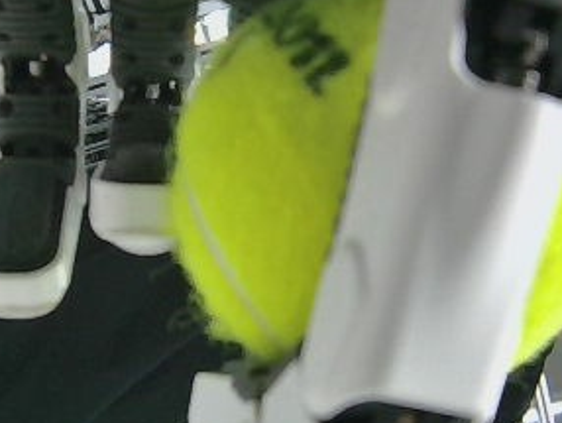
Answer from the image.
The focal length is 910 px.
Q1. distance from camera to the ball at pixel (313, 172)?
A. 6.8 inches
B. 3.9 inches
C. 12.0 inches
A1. B. 3.9 inches

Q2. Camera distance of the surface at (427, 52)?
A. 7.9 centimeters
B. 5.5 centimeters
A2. A. 7.9 centimeters

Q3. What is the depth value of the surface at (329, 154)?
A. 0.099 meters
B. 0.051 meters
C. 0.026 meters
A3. A. 0.099 meters

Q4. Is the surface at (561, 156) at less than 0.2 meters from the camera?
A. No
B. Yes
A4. B. Yes

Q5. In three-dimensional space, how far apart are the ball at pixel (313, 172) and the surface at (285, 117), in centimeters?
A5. 0.7 centimeters

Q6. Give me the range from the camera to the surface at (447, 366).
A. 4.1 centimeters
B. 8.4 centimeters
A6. B. 8.4 centimeters

